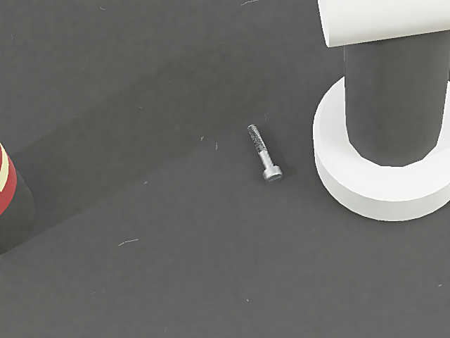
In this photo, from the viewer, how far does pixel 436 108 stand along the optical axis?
55.3cm

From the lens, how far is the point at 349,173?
0.595 m

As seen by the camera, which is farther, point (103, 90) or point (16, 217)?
point (103, 90)

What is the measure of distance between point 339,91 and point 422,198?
0.085 meters

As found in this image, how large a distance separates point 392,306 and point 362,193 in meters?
0.067

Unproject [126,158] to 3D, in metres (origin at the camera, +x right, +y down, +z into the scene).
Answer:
(-0.064, -0.007, 0.658)

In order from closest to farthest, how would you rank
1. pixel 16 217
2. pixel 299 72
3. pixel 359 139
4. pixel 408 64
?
pixel 408 64, pixel 359 139, pixel 16 217, pixel 299 72

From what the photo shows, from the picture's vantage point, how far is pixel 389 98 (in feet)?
1.734

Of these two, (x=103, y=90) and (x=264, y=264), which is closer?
(x=264, y=264)

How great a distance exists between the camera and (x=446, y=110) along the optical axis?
0.607m

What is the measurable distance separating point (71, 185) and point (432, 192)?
22.7cm

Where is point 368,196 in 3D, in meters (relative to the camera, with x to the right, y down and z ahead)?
(0.083, 0.016, 0.591)

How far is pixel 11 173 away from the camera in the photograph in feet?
1.984

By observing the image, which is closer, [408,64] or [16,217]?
[408,64]

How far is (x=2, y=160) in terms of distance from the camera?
0.589 m

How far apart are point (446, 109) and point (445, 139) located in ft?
0.066

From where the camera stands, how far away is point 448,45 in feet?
1.660

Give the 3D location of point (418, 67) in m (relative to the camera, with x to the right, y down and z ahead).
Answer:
(0.095, -0.050, 0.504)

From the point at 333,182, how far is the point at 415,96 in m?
0.096

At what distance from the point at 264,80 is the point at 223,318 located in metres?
0.166

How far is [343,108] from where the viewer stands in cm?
61.6

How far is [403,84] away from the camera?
1.691ft

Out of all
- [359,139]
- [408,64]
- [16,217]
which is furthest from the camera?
[16,217]
